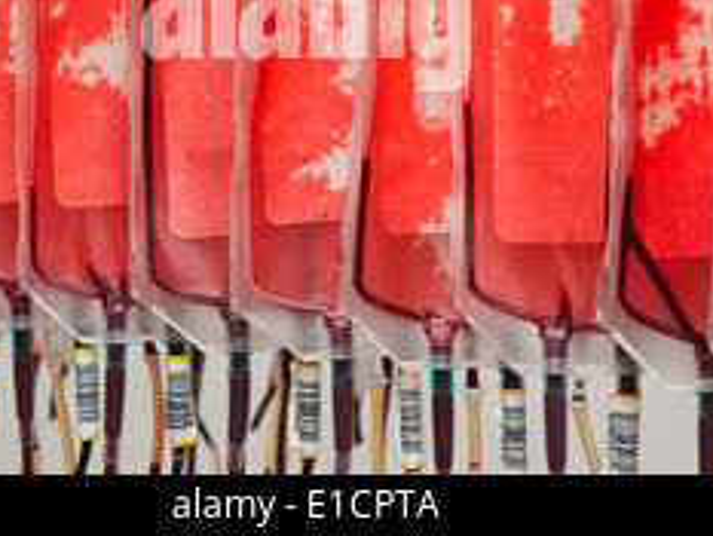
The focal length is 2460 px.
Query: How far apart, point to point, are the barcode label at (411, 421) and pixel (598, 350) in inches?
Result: 2.9 inches
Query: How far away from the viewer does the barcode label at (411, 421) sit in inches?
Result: 32.0 inches
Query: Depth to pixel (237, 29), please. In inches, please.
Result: 31.5 inches
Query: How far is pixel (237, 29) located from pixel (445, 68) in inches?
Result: 2.8 inches
